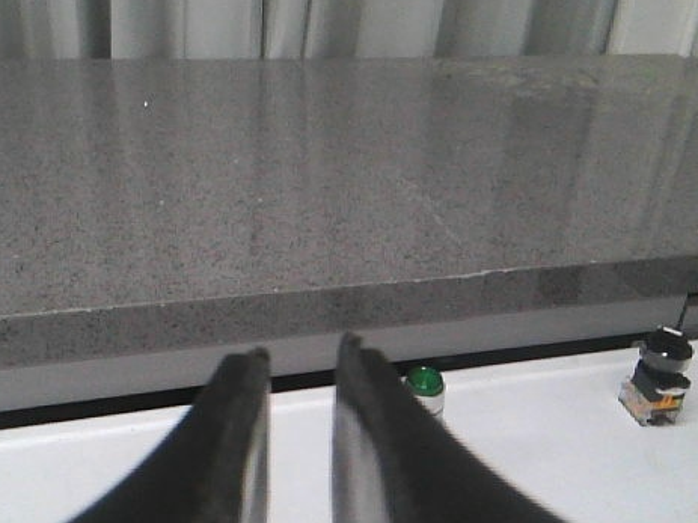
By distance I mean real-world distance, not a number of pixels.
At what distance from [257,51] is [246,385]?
1.06m

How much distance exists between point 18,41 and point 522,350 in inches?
32.52

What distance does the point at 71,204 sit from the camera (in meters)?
0.62

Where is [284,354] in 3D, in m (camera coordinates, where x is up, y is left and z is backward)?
(-0.071, 0.049, -0.562)

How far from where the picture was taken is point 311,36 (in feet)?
3.66

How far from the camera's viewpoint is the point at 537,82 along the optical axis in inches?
43.04

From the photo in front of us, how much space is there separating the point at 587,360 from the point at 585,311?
4.6cm

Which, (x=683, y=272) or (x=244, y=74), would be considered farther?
(x=244, y=74)

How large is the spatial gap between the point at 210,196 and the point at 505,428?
0.32 meters

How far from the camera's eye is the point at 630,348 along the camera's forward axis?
2.221 feet

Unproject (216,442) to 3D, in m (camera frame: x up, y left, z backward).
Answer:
(-0.021, 0.015, -0.086)

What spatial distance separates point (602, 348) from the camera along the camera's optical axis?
0.67 metres

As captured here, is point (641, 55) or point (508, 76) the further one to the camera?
point (641, 55)

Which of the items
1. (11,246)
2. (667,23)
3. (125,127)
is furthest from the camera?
(667,23)

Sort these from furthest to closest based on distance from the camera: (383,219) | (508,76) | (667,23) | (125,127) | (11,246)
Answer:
(667,23) → (508,76) → (125,127) → (383,219) → (11,246)

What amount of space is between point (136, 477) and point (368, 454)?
27mm

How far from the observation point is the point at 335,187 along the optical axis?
2.295 ft

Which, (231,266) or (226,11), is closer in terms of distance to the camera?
(231,266)

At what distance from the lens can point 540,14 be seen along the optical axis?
1254 millimetres

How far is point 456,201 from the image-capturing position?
27.25 inches

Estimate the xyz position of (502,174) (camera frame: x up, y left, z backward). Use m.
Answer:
(0.089, -0.156, -0.761)

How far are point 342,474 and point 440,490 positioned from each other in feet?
0.10

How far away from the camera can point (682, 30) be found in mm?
1307
